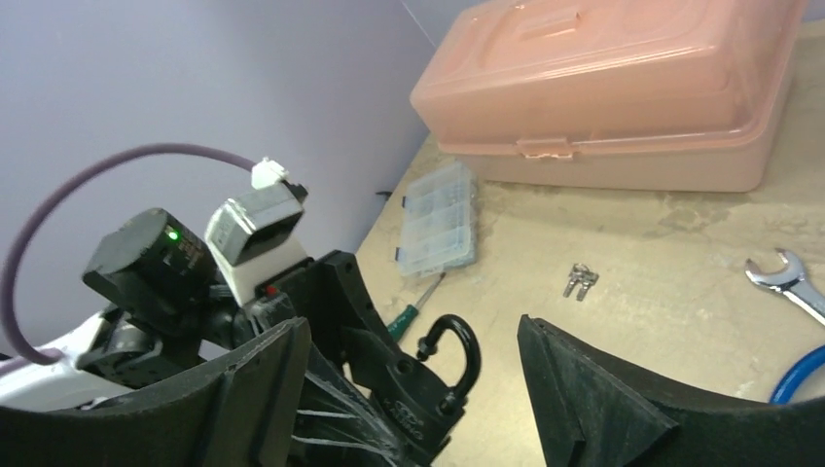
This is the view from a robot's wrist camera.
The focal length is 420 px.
What's the remaining forward stroke to the wrench?
Answer:
Along where the gripper points, the separation between its tips and the wrench is 15.8 centimeters.
State the lateral offset of the wrench with respect to the gripper tips.
Answer:
Lining my fingers up with the wrench takes a sideways move of 34.8 centimeters to the right.
